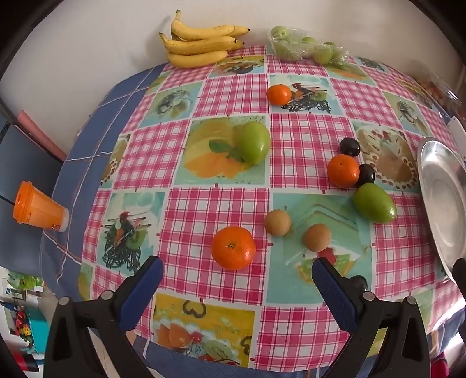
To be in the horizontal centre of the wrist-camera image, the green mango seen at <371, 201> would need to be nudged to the left.
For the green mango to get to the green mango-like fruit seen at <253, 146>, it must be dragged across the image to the left.
